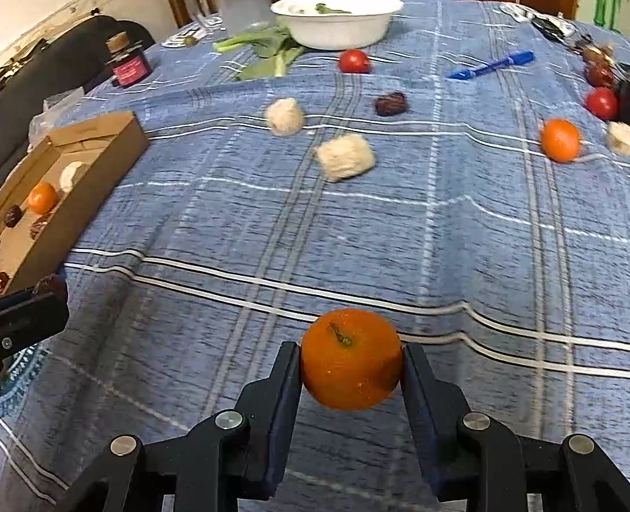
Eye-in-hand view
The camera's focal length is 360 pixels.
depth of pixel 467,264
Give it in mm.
170 millimetres
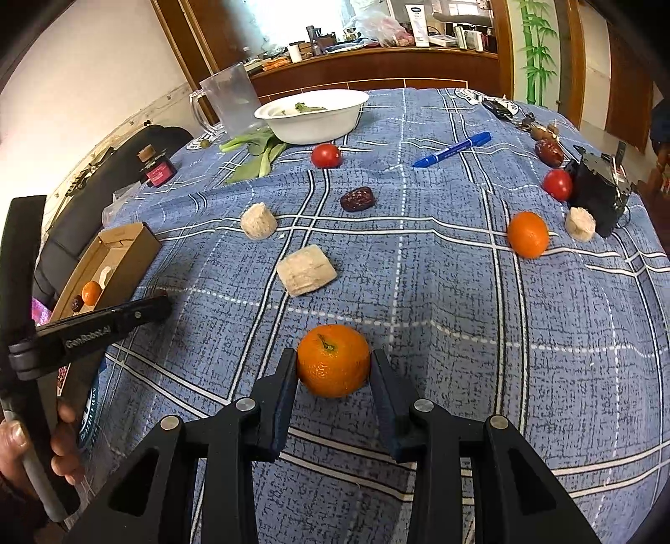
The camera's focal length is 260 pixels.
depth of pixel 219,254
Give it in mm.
211 millimetres
